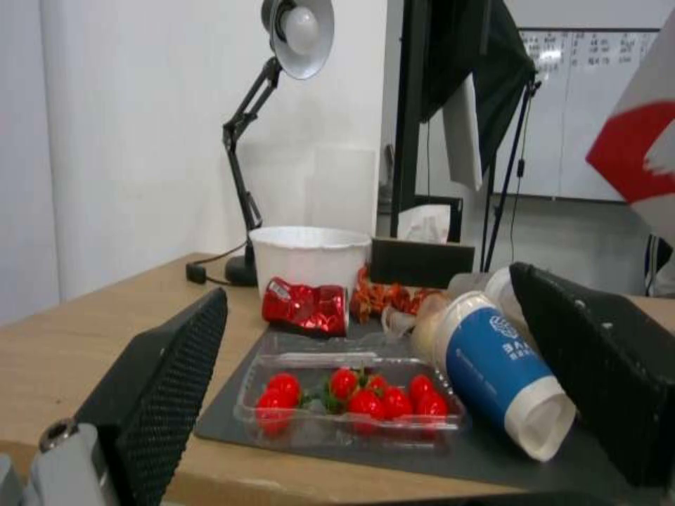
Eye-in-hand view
1. Depth reading at the spot at column 493, row 318? Use cm. A rough figure will do.
33
2. Tell me the distance from the viewpoint to the spot at column 526, row 40. Use cm. A rough figure will do.
231
3. Of the spot at column 15, row 421 and the spot at column 508, row 105, which has the smaller depth?
spot at column 15, row 421
4. Please identify which of the spot at column 69, row 325 and the spot at column 476, row 98 is nearest the camera.
spot at column 69, row 325
5. depth of the spot at column 135, row 399
Use cm. A rough figure will do.
7
6. Estimate the distance that separates the spot at column 135, row 399 and the spot at column 69, row 325. Use cm. A rough figure will do.
51
7. If you measured straight from the spot at column 508, row 105 to the spot at column 476, row 98 with a ruler, what would you get? Use cm. A rough figure will do.
15
